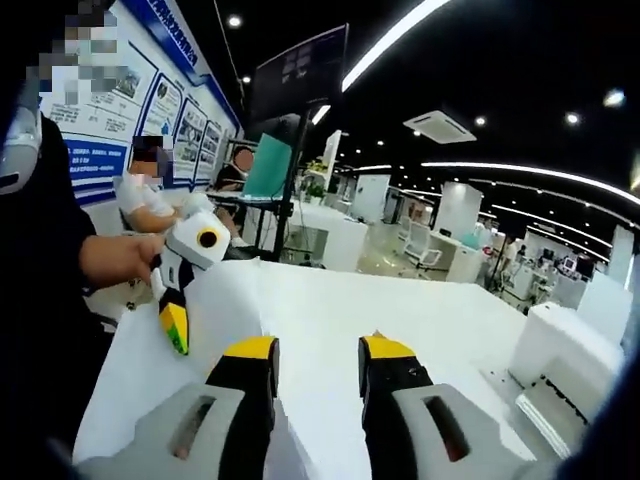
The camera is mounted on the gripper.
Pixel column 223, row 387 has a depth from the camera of 0.060 m.
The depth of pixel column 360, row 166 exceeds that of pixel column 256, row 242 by 3.405 m.
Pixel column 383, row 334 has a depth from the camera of 0.357 m.
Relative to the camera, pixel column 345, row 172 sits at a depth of 5.144 m.
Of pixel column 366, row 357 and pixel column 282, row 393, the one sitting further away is pixel column 282, row 393.
